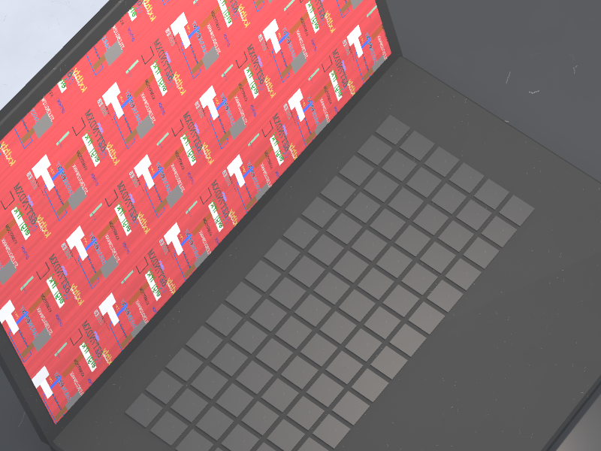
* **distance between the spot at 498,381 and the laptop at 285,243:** 0.16 metres
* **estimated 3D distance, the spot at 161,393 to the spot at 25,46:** 0.93 metres
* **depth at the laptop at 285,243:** 1.51 metres
